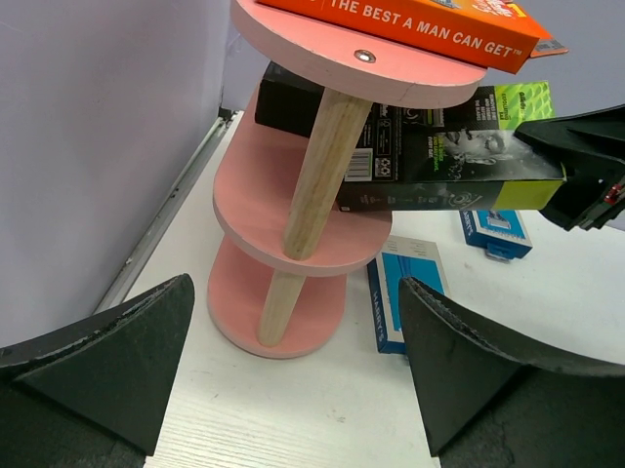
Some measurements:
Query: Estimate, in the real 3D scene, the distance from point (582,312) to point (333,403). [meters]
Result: 0.484 meters
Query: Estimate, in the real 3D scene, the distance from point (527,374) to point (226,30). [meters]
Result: 0.777 meters
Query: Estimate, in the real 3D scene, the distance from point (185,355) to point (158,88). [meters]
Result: 0.333 meters
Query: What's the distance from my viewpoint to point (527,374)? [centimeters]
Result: 6.2 centimeters
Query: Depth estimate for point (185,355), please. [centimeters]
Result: 44.1 centimeters
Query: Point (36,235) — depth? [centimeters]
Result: 33.0 centimeters
